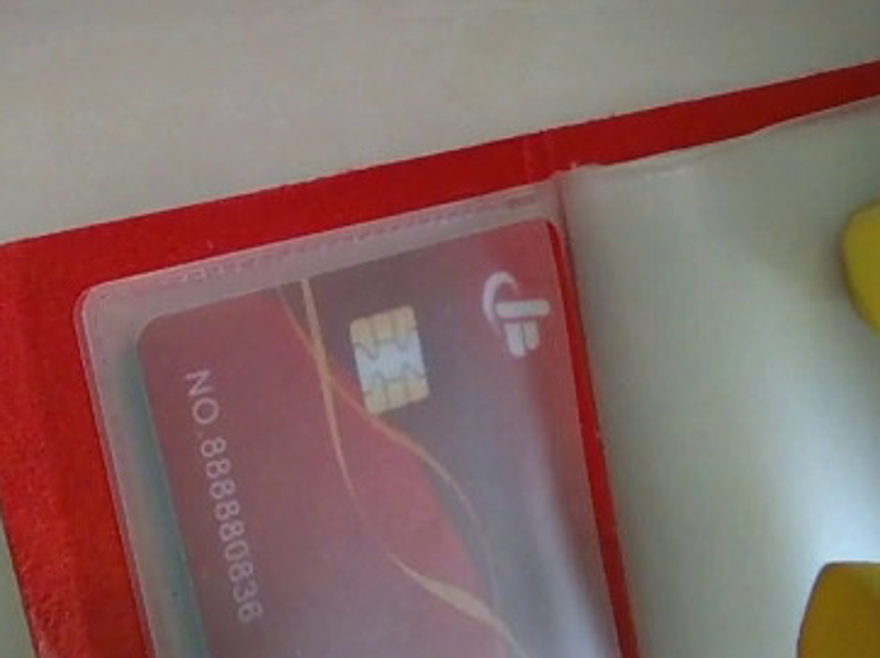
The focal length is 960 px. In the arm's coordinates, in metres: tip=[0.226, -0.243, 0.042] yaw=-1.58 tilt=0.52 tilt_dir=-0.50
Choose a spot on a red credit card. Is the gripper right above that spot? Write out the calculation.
Red credit card: at (365, 421)
Going straight down, the gripper lands at: (299, 587)
Error right in the picture: about 0.008 m
Error up in the picture: about 0.018 m
Picture right, in the arm's axes = (cos(yaw), sin(yaw)) = (cos(-1.58), sin(-1.58)) = (-0.009, -1.000)
Picture up, in the arm's axes = (-sin(yaw), cos(yaw)) = (1.000, -0.009)
Move = error right * picture right + error up * picture up = 0.008 * (-0.009, -1.000) + 0.018 * (1.000, -0.009) = (0.018, -0.008) m
New position = tip + move = (0.226, -0.243) + (0.018, -0.008) = (0.244, -0.251) m
Distance to move = sqrt(0.018^2 + (-0.008)^2) = 0.01970 m
Lined up (within 0.02 m)? 0.01970 < 0.02, so yes
